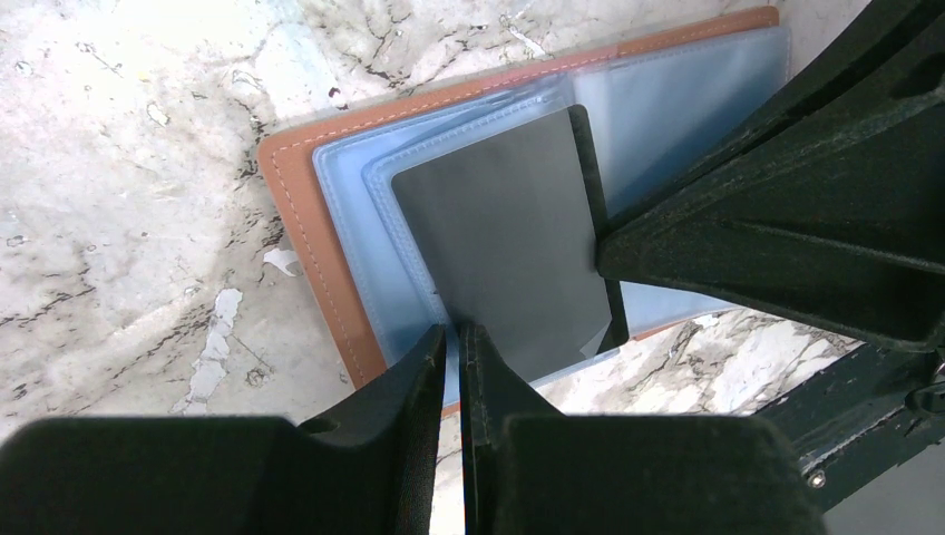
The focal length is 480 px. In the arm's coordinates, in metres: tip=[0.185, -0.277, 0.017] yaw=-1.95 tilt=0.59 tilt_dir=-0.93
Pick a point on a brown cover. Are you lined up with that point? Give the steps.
Brown cover: pixel (286, 149)
Going straight down, the gripper lands at: (445, 321)
Gap right in the picture ≈ -0.041 m
Gap up in the picture ≈ 0.057 m
Picture right, in the arm's axes = (cos(yaw), sin(yaw)) = (cos(-1.95), sin(-1.95)) = (-0.370, -0.929)
Picture up, in the arm's axes = (-sin(yaw), cos(yaw)) = (0.929, -0.370)
Move = gap right * picture right + gap up * picture up = -0.041 * (-0.370, -0.929) + 0.057 * (0.929, -0.370) = (0.068, 0.017) m
Target = tip + move = (0.185, -0.277) + (0.068, 0.017) = (0.253, -0.260) m
Distance to move = sqrt(0.068^2 + 0.017^2) = 0.070 m
Lined up (within 0.02 m)? 0.070 >= 0.02, so no
